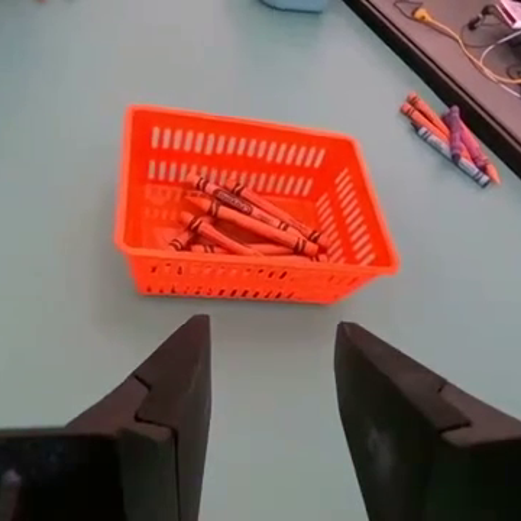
Check whether the orange basket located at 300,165 sits less than 4 inches away from the jaw tips.
1. No
2. Yes
1. No
How far in the gripper's pointing direction does the orange crayon located at 200,226 lie beyond the fingertips?
1. 10.2 inches
2. 7.0 inches
3. 14.7 inches
4. 4.8 inches
2. 7.0 inches
To point the jaws dead-on at the blue crayon located at 434,142, how much should they move horizontally and vertically in the gripper's own frame?
1. left: 6.8 inches, up: 0.3 inches
2. right: 6.8 inches, up: 0.3 inches
2. right: 6.8 inches, up: 0.3 inches
Sideways distance, fingertips to the orange crayon located at 200,226?
1. left: 1.2 inches
2. right: 1.2 inches
1. left: 1.2 inches
Tool tip moves 9.3 inches along its heading. Still short of the blue crayon located at 434,142 afterwards?
1. No
2. Yes
2. Yes
